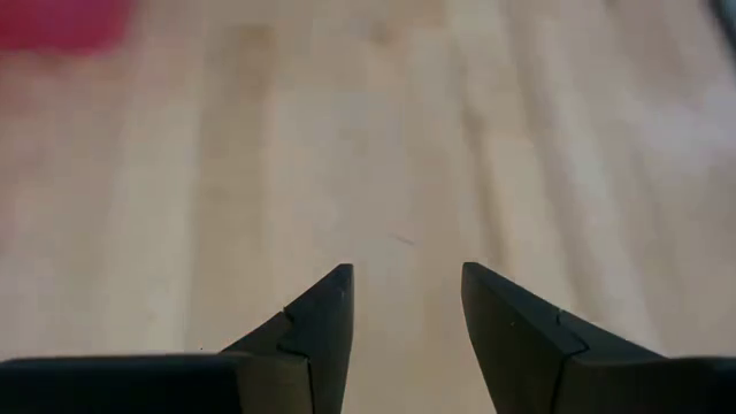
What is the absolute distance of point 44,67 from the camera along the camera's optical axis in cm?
26.0

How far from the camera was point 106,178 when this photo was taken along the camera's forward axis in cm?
23.6

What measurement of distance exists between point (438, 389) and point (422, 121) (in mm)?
174

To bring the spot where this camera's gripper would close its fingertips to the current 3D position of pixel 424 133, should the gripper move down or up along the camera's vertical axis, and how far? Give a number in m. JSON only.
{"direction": "up", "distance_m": 0.073}

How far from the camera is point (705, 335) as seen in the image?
228 mm

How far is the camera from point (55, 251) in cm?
22.0

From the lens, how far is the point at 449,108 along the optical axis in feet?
0.886

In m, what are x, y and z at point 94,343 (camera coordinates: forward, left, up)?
(0.205, 0.154, -0.074)

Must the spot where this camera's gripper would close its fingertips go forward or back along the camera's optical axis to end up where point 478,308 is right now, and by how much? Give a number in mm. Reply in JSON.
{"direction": "back", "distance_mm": 17}

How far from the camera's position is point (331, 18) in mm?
290

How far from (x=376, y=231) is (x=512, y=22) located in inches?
8.29

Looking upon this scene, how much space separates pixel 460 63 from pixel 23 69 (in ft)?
1.025

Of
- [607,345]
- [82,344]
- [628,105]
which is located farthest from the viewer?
[628,105]

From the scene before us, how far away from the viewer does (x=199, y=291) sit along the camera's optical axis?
21.8 cm

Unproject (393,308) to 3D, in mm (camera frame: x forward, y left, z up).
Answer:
(222, -14, -58)

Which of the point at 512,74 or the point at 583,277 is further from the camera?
the point at 512,74

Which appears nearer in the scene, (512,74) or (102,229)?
(102,229)

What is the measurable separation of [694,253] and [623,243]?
4.8cm

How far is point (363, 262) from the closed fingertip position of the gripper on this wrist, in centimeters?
12.2

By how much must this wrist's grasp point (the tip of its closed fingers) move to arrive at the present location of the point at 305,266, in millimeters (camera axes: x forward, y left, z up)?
(117, 50, -15)

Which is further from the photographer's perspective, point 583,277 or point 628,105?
point 628,105

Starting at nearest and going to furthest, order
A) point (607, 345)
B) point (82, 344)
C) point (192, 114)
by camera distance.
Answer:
point (607, 345)
point (82, 344)
point (192, 114)

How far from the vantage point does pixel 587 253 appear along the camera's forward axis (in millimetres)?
240

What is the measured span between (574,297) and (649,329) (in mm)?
49

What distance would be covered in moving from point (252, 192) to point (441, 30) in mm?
194

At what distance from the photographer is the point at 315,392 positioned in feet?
0.211

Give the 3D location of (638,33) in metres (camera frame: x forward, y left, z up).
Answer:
(0.306, -0.223, 0.147)
